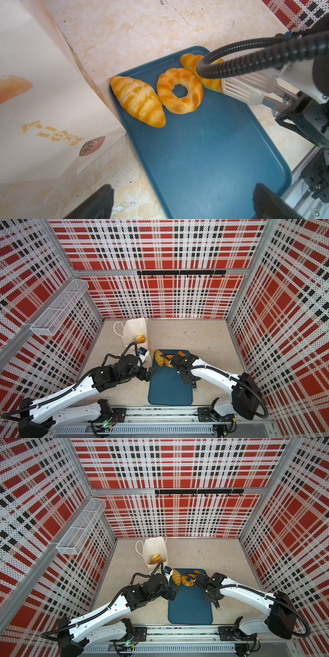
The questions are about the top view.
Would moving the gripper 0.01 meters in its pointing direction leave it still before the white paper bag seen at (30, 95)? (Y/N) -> Y
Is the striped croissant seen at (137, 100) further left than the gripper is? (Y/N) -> Y
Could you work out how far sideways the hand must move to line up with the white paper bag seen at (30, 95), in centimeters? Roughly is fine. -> 10 centimeters to the left, approximately.
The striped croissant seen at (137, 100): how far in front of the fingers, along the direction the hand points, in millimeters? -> About 186 millimeters.
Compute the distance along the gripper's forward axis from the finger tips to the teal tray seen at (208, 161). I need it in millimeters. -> 160 millimeters forward.
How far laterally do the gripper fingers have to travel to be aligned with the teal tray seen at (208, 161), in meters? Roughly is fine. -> Probably 0.05 meters to the right.
